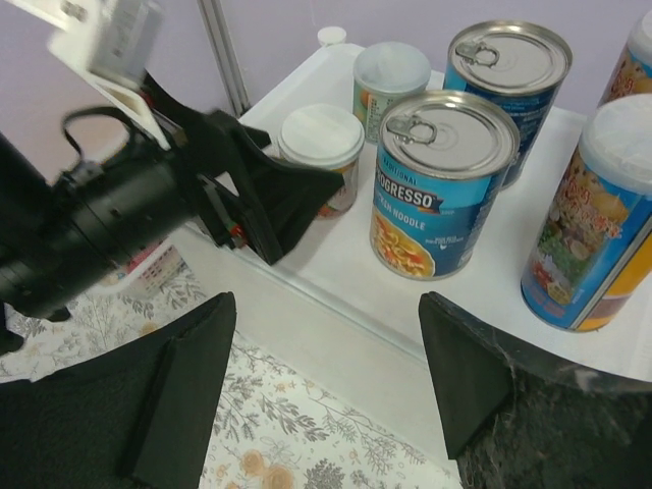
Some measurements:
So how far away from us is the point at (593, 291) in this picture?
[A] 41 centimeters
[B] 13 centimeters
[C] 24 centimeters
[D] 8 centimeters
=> C
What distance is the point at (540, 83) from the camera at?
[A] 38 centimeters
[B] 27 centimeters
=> B
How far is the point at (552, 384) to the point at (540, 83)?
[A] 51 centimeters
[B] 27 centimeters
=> B
